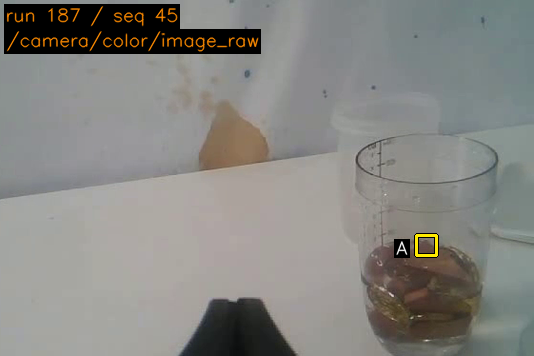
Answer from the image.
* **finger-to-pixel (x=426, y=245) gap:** 21 centimetres.
